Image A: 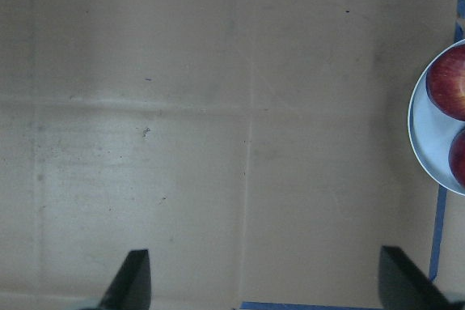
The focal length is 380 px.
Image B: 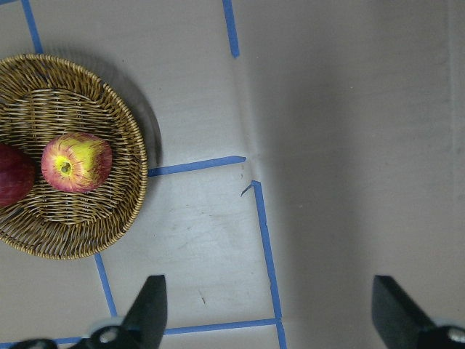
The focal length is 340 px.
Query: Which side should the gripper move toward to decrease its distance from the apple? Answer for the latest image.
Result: Left.
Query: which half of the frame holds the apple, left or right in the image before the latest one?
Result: Right.
